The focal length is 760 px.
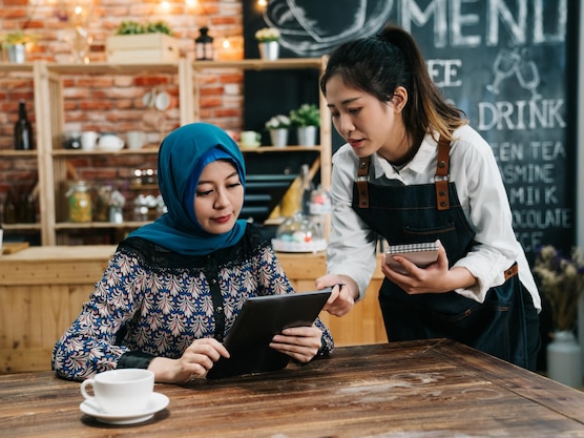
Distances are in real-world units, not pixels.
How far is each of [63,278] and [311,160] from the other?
1852mm

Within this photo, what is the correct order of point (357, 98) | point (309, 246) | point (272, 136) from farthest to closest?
point (272, 136) → point (309, 246) → point (357, 98)

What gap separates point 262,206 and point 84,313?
2.09 meters

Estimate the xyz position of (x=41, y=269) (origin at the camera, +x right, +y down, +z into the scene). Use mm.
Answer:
(-1297, 261, 3930)

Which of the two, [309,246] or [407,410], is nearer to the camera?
[407,410]

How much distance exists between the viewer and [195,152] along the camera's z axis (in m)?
1.91

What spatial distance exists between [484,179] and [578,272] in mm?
2788

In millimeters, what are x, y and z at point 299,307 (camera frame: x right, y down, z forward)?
(17, 193, 1663)

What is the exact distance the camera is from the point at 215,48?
5049mm

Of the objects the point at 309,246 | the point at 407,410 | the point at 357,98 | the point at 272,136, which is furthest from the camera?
the point at 272,136

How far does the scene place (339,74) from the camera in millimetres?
2030

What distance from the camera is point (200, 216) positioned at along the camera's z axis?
6.43ft

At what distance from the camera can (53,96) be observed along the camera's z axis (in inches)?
195

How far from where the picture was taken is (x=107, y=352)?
173 centimetres

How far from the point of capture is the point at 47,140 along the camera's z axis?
474 cm

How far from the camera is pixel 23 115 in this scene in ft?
16.1

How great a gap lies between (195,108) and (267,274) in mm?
3063

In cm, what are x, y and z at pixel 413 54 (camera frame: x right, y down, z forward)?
(34, -46, 214)

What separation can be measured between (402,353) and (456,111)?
2.42 ft

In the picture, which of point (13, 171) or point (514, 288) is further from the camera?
point (13, 171)

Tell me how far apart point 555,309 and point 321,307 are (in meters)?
3.37

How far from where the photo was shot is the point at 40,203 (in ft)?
15.8

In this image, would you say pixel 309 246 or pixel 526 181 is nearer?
pixel 309 246
